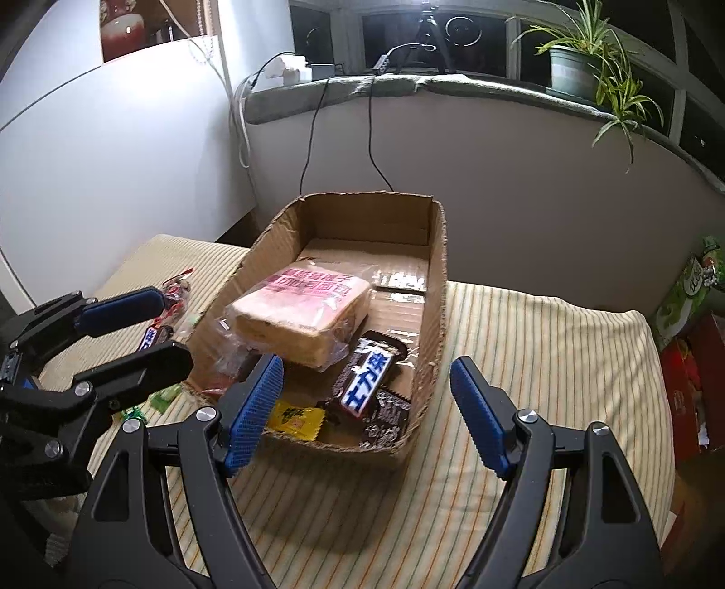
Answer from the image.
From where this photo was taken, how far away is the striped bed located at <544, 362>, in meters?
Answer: 0.199
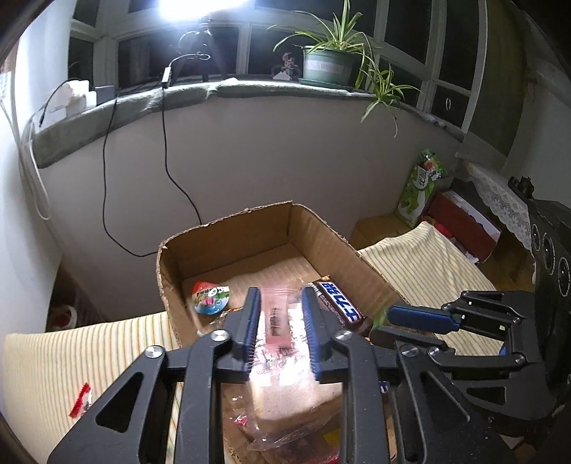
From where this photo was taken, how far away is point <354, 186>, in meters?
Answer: 0.650
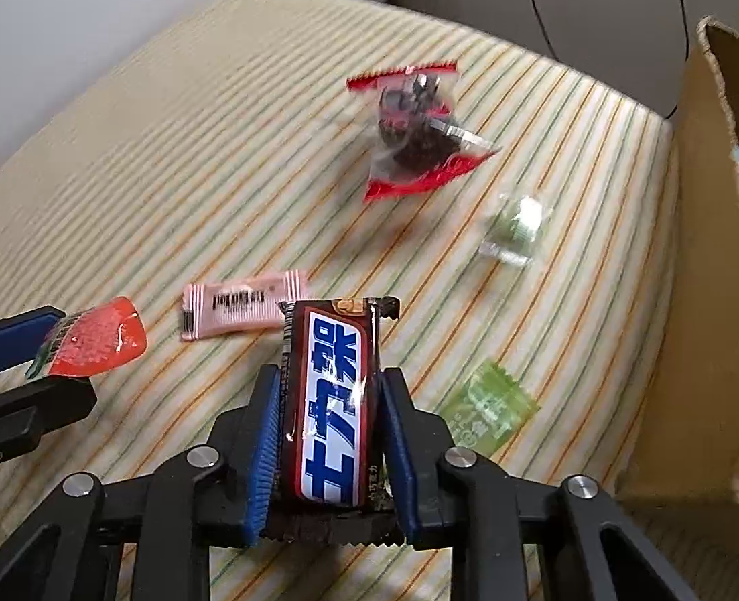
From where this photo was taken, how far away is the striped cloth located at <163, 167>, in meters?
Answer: 0.183
